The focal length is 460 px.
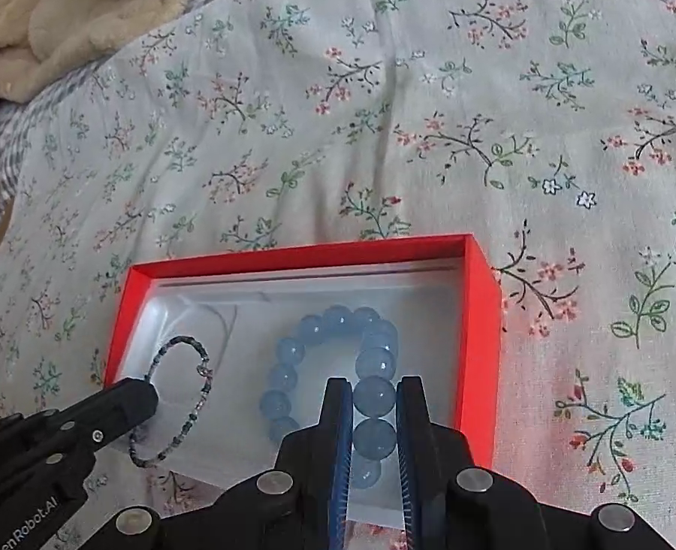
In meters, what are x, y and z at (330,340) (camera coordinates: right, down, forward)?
(-0.003, 0.023, 0.160)

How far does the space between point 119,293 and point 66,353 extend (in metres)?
0.07

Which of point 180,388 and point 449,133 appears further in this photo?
point 449,133

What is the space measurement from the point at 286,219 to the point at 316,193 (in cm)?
2.3

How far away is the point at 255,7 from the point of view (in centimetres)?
34.3

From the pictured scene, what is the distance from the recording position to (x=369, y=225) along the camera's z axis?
235 millimetres

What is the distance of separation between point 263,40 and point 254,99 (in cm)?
5.2

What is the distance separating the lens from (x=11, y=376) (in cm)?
34.1

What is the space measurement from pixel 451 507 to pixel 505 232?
0.503ft

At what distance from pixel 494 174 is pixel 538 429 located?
0.403 ft

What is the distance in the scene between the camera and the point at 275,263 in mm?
191

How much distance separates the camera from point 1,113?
0.74m

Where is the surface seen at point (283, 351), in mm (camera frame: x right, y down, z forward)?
(-20, 28, 166)

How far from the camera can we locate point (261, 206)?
287 mm

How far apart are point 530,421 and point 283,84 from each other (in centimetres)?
29.5

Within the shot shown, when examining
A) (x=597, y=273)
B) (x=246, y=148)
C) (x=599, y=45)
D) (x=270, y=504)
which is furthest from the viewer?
(x=246, y=148)

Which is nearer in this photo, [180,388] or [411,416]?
[411,416]

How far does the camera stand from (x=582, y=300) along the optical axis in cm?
17.2

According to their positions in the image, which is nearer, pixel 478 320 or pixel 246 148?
pixel 478 320

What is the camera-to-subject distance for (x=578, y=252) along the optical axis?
18.1cm

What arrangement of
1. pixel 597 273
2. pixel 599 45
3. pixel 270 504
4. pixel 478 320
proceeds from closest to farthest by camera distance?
pixel 270 504 < pixel 478 320 < pixel 597 273 < pixel 599 45

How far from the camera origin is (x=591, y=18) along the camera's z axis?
236 millimetres

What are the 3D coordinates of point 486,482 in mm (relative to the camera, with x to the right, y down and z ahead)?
(26, 38, 74)
